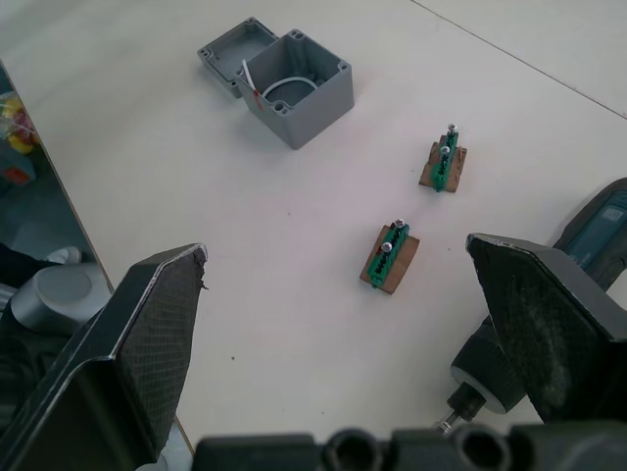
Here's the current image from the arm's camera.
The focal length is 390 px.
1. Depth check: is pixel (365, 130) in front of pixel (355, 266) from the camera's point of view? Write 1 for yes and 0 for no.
0
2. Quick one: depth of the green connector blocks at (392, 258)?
25.1 centimeters.
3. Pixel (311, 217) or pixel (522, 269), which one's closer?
Pixel (522, 269).
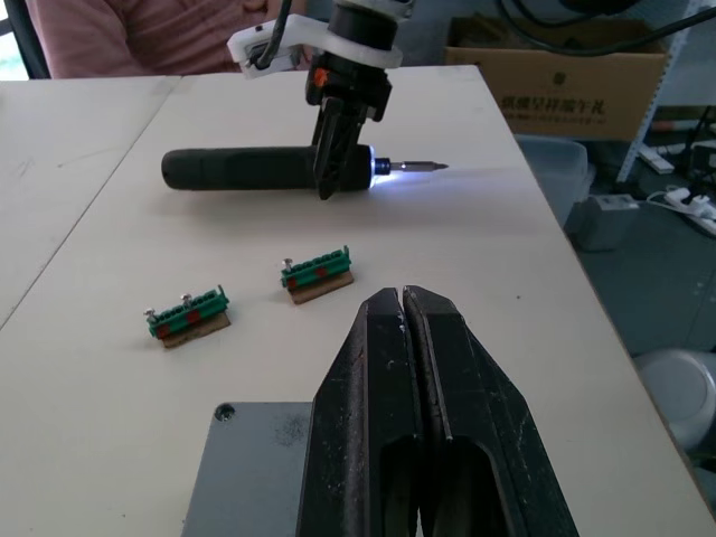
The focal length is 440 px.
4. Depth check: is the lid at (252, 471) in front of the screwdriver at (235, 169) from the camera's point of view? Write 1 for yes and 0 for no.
1
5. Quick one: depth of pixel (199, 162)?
34.9 centimeters.
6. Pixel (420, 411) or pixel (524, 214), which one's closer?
Pixel (420, 411).
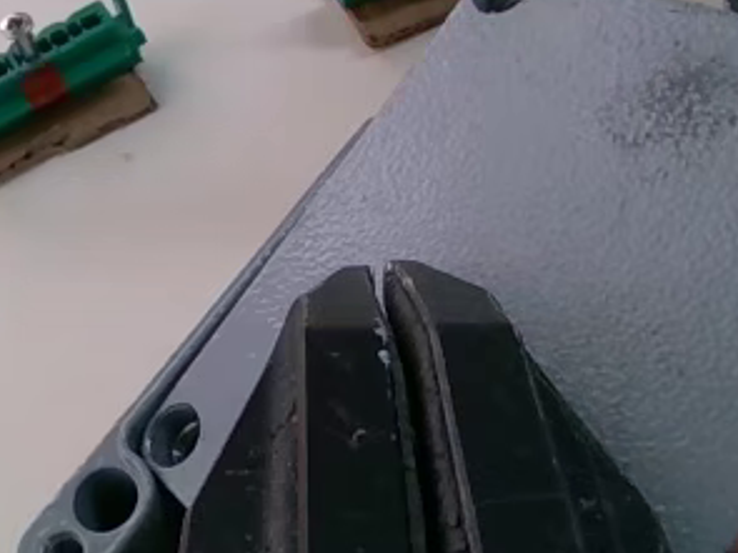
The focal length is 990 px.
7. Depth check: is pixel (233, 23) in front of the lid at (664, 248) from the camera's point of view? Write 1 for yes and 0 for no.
0
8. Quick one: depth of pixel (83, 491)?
10.5 centimeters.
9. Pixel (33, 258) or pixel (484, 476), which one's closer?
Pixel (484, 476).
